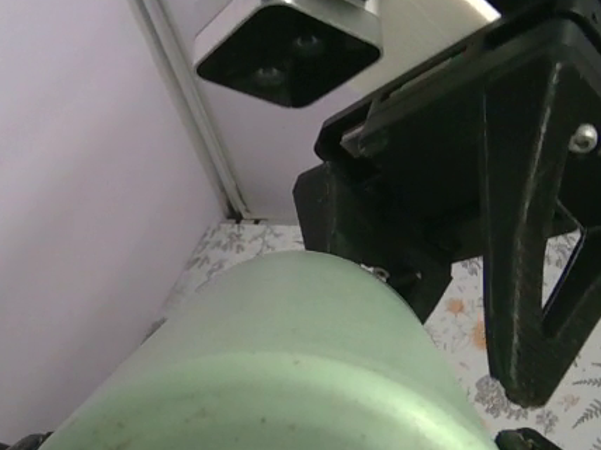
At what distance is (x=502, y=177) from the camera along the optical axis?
0.147 meters

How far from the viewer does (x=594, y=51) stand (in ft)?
0.515

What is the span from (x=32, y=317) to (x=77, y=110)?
0.214 meters

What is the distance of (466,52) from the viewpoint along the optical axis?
175 millimetres

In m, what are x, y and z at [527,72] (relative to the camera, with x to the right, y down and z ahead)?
(0.055, -0.037, 0.151)

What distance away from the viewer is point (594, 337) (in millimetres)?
577

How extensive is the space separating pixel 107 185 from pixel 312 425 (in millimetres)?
633

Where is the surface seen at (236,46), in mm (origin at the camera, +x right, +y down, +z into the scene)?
(-17, -48, 163)

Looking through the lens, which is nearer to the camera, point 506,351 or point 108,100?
point 506,351

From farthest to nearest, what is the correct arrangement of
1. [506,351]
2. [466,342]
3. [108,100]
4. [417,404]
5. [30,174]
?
1. [108,100]
2. [466,342]
3. [30,174]
4. [506,351]
5. [417,404]

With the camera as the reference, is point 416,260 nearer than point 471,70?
No

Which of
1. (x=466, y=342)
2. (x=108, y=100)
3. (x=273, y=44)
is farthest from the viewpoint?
(x=108, y=100)

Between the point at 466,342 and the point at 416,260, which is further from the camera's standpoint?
the point at 466,342

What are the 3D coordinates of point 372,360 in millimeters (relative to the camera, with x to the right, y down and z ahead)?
(9, 16, 73)

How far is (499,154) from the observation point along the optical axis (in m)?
0.149

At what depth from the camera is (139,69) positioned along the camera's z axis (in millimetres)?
703

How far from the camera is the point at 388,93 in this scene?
199 mm

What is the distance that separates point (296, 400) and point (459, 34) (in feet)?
0.480

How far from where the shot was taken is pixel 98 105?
64.2 cm

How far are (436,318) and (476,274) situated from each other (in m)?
0.074

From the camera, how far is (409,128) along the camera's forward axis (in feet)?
0.604

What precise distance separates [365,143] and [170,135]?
23.71 inches

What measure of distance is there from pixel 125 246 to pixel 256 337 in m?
0.642
